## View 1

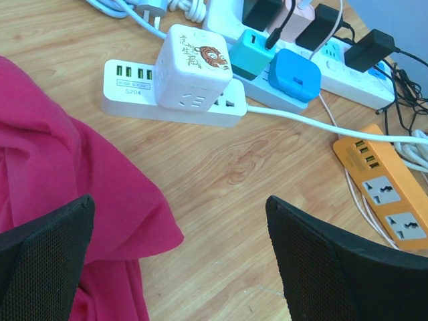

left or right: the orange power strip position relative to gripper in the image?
right

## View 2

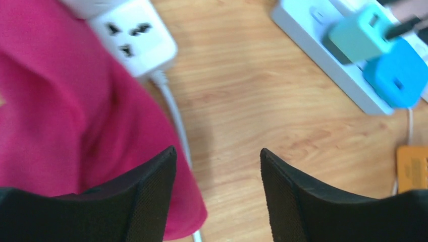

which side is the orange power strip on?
right

